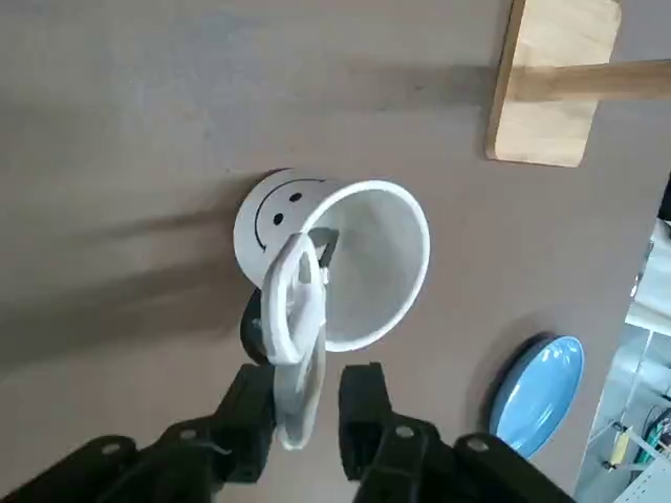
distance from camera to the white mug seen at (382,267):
10.4 in
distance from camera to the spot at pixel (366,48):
10.8 in
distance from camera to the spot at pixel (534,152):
15.7 in
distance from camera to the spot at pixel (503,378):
20.7 in
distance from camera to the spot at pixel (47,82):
7.5 in
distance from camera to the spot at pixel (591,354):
26.4 in
